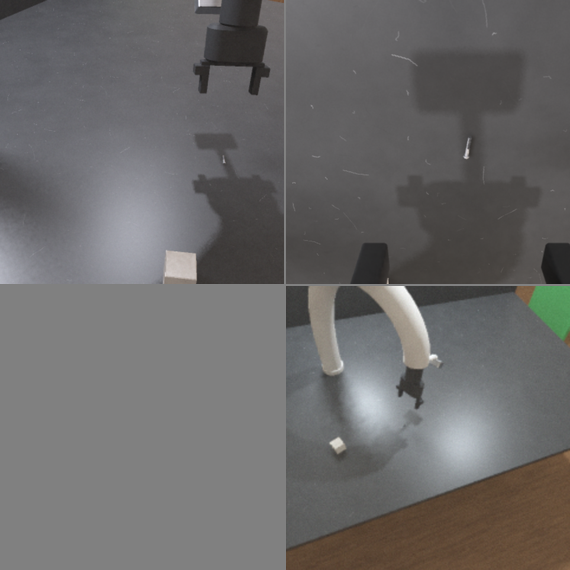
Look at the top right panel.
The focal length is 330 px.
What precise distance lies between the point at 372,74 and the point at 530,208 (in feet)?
0.62

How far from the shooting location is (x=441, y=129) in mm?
243

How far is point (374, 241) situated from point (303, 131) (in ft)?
0.49

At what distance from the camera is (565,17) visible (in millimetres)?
184

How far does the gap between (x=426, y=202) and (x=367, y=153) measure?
7.4cm

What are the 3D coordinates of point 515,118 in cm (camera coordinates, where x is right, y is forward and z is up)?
(6.3, 23.3, 1.7)

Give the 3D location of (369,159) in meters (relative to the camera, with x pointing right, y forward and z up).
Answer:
(-0.047, 0.267, -0.014)

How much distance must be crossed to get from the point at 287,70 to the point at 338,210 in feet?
0.47

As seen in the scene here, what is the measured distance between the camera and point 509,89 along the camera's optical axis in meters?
0.22

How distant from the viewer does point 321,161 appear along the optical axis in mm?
272

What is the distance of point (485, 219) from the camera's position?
312mm

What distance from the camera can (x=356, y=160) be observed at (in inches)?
10.59

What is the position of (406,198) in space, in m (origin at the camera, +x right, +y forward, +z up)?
(-0.019, 0.297, -0.051)

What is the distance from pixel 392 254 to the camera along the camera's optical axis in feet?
1.18

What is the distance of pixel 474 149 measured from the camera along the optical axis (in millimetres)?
254

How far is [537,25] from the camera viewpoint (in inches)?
7.43
